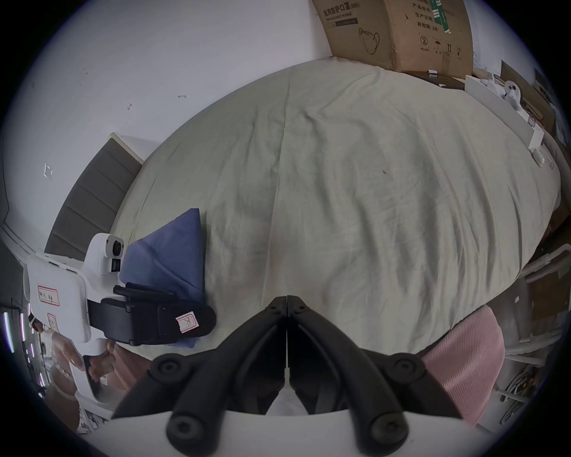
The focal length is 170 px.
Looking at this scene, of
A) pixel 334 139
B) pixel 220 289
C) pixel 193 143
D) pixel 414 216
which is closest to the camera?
pixel 414 216

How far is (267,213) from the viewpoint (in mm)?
200

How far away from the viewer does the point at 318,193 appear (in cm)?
18.7

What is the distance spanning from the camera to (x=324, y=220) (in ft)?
0.555

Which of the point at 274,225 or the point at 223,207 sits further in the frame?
the point at 223,207

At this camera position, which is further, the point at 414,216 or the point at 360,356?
the point at 414,216

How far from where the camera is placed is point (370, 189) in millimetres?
165

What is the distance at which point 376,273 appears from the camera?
12.8cm

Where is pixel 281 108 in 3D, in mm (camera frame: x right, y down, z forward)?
(-10, -286, 337)

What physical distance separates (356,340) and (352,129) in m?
0.270

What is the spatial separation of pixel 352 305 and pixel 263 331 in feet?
0.294

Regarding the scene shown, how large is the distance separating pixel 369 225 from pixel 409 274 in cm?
6.0

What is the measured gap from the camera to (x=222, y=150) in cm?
33.0

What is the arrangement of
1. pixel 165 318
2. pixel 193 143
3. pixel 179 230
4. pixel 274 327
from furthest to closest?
pixel 193 143 > pixel 179 230 > pixel 165 318 > pixel 274 327

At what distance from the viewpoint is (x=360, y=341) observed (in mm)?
109

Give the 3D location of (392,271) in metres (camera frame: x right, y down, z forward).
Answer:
(0.092, 0.037, 0.124)

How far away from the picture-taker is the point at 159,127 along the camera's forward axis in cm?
79.2

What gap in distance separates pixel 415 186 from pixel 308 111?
0.257 metres

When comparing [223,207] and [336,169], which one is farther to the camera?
[223,207]

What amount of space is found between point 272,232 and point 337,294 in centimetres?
9.4

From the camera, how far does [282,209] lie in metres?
0.195

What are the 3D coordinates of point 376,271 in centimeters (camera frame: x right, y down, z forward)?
(7.8, 3.7, 13.0)

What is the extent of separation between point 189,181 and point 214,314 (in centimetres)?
29.2
